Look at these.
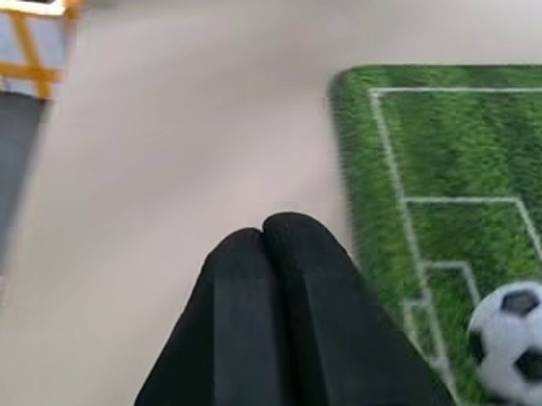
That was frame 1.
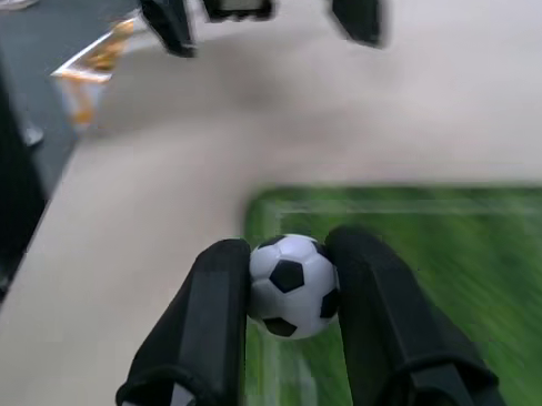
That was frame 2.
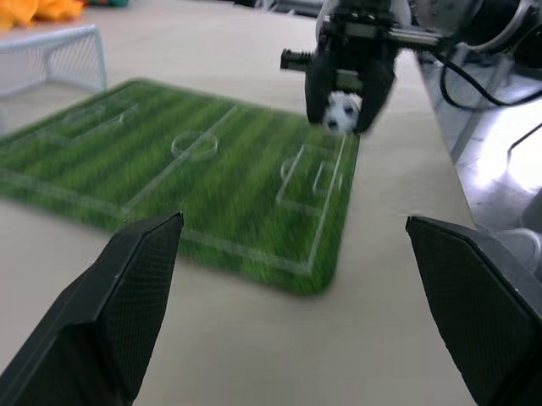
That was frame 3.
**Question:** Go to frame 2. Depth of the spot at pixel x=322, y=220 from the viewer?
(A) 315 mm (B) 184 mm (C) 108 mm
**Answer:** B

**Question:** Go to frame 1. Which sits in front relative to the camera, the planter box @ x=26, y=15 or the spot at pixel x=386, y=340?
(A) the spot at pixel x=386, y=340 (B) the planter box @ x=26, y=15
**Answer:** A

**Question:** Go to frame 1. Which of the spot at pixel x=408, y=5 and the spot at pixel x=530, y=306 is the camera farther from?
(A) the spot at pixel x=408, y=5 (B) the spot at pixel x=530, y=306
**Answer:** A

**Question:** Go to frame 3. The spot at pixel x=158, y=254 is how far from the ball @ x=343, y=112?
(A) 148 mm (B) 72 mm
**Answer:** A

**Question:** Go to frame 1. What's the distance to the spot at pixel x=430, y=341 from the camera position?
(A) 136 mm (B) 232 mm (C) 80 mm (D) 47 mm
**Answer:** A

